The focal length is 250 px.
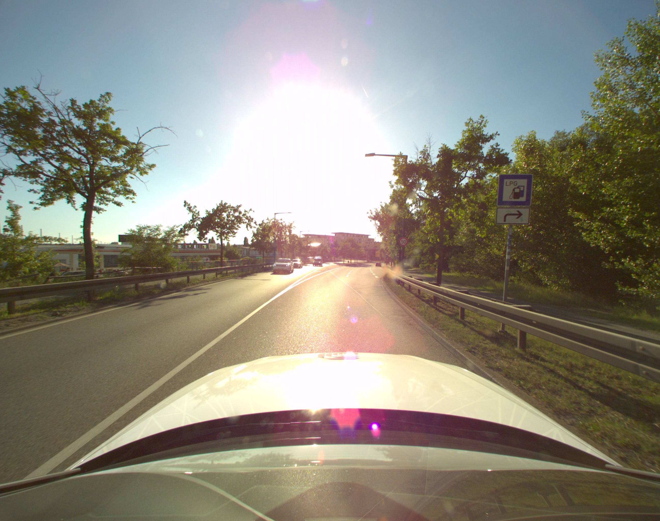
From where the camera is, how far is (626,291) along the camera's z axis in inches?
255

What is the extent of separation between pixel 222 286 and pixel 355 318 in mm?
9984

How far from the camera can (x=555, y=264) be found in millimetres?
10072

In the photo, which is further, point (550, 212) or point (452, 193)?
point (550, 212)

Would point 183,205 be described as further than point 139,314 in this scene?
Yes

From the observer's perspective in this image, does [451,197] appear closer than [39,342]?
No

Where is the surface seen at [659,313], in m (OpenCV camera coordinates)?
(7.95, 1.32, 6.04)

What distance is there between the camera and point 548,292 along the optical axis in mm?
9263

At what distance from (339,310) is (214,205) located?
55.4ft

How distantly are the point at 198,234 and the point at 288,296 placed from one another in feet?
44.3

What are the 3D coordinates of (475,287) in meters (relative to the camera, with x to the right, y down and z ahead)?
(7.59, 1.52, 13.30)

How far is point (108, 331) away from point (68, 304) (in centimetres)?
380

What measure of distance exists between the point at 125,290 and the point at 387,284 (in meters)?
12.9

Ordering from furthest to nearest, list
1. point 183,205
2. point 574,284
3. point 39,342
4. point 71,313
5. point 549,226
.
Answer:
1. point 183,205
2. point 549,226
3. point 574,284
4. point 71,313
5. point 39,342

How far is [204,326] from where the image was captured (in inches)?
220

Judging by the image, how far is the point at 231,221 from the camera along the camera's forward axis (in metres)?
19.9

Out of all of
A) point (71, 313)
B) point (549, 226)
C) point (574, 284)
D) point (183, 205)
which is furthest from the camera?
point (183, 205)

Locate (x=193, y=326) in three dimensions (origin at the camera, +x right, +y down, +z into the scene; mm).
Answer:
(-3213, 1506, 5624)

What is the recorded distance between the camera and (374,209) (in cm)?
2162

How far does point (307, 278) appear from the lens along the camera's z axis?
2021 cm

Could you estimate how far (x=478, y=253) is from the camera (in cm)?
1917

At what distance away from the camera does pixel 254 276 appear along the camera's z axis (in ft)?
68.8

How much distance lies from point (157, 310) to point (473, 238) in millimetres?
18496
